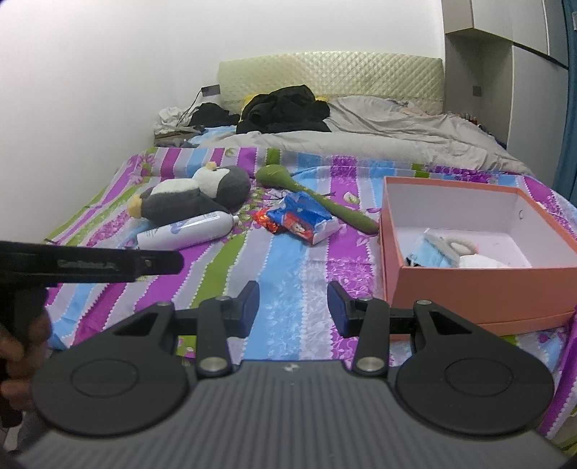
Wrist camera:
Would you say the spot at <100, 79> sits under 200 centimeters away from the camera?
Yes
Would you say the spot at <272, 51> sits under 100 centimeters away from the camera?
No
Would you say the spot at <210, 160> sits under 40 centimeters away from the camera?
No
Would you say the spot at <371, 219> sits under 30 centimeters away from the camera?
No
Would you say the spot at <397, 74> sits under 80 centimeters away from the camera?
No
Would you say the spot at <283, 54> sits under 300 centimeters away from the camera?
Yes
